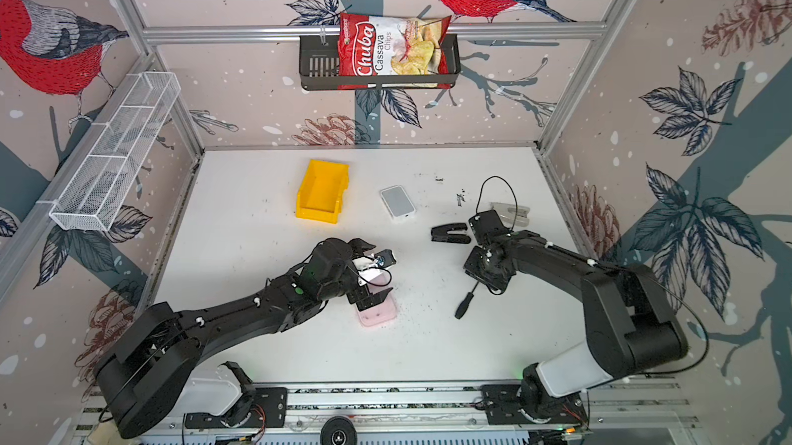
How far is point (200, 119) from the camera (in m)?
1.189
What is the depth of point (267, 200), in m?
1.096
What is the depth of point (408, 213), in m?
1.040
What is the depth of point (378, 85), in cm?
91.9
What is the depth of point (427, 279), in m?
0.929
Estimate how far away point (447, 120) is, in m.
1.211
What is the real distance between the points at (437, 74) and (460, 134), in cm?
40.8
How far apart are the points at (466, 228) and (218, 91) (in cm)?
83.7
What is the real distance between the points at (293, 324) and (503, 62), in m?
0.894
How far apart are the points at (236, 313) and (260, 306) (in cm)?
4.1
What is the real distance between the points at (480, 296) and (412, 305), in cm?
17.5
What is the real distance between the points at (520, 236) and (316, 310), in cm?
40.4
